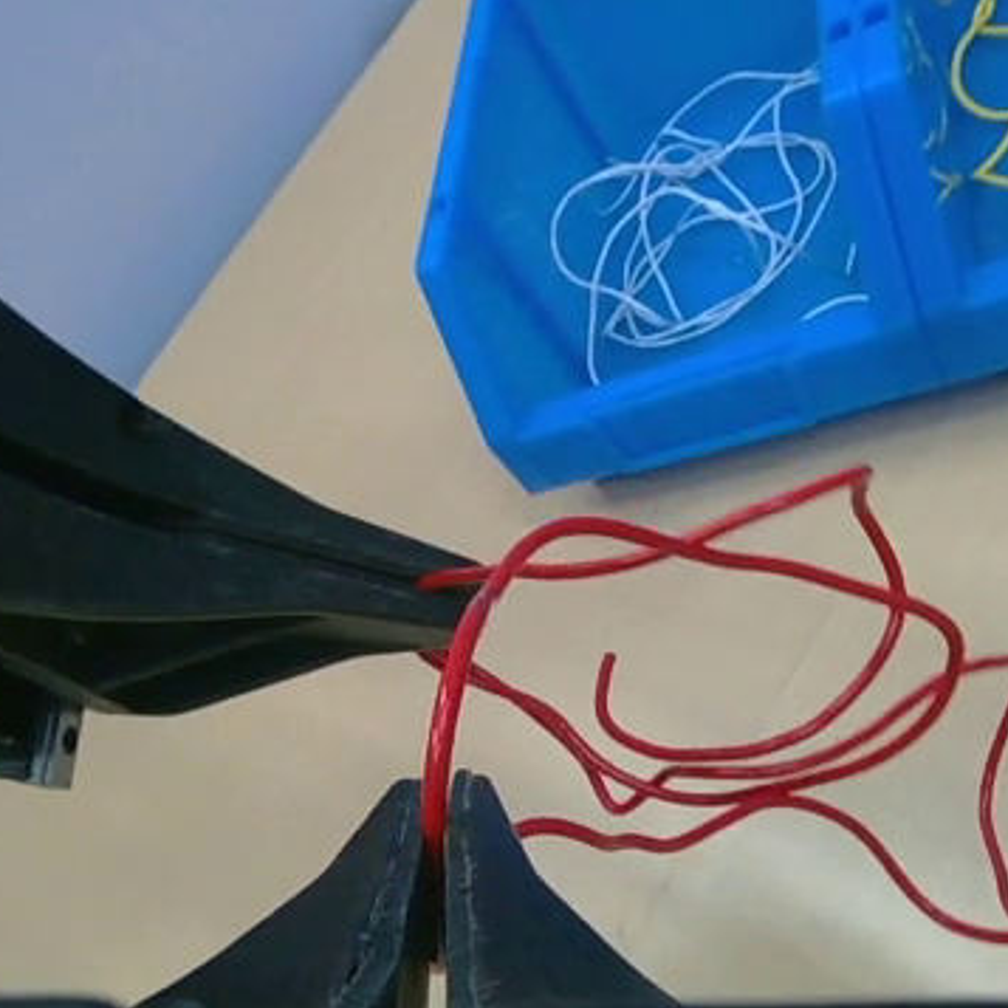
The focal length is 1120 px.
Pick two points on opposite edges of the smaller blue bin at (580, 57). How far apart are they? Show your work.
Real span ≈ 15.1 cm
Edges: (419, 252), (874, 153)
Apparent span = √((874 - 419)² + (252 - 153)²) = 466 px
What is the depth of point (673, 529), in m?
0.414
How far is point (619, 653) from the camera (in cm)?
40.2
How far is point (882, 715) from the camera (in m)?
0.335
